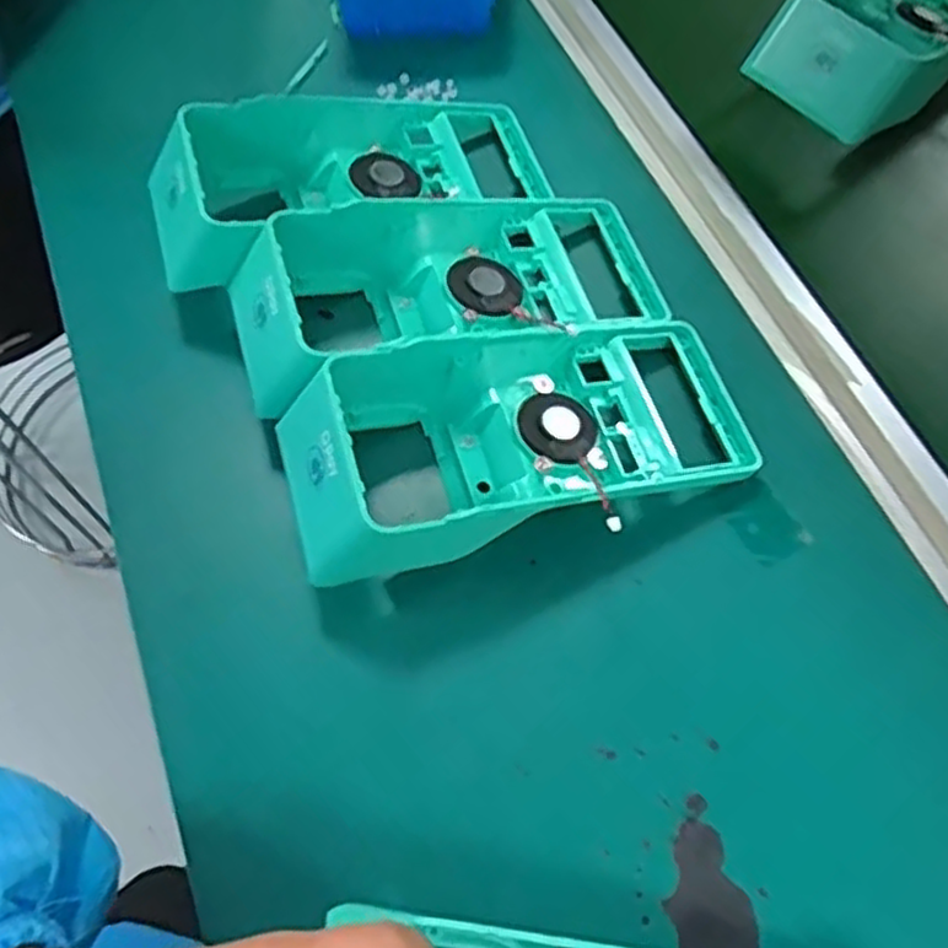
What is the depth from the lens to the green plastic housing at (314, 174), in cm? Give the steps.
Edges: (153, 216), (514, 115)
True size across the line of sight: about 18.2 cm
Size in pixels = sqrt((514 - 153)^2 + (216 - 115)^2) = 375 px
Focal length: about 840 px
Distance from the camera = focal length * true size / size in pixels = 840 * 18.2 / 375 = 40.8 cm
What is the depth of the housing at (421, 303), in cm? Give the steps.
Edges: (236, 328), (625, 225)
True size across the line of sight: about 17.9 cm
Size in pixels = sqrt((625 - 236)^2 + (328 - 225)^2) = 402 px
Distance from the camera = focal length * true size / size in pixels = 840 * 17.9 / 402 = 37.4 cm
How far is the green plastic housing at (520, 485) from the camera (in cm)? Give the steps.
Edges: (289, 486), (721, 378)
True size across the line of sight: about 18.1 cm
Size in pixels = sqrt((721 - 289)^2 + (486 - 378)^2) = 445 px
Distance from the camera = focal length * true size / size in pixels = 840 * 18.1 / 445 = 34.2 cm
